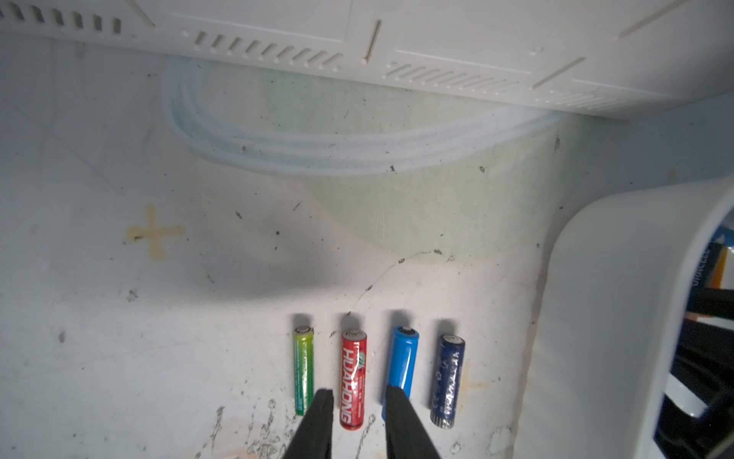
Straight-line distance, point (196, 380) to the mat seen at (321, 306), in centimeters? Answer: 7.3cm
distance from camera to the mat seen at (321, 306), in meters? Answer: 0.137m
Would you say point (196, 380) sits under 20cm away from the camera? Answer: yes
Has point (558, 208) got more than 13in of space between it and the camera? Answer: no
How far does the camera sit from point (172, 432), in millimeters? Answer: 135mm
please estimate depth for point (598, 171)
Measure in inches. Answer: 5.9in
